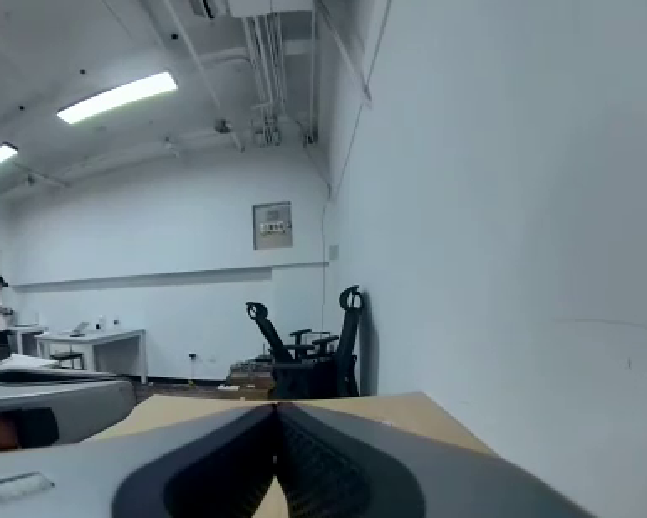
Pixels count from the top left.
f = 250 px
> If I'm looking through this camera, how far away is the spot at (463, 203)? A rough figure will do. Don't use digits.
Fifty-eight centimetres
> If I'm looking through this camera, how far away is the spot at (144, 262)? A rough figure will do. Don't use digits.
Two hundred fifty-six centimetres
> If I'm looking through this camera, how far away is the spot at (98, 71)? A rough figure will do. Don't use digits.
One hundred forty-three centimetres
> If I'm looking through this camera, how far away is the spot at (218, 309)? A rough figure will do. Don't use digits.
Two hundred sixty-two centimetres
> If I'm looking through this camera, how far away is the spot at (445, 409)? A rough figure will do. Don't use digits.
Sixty-three centimetres
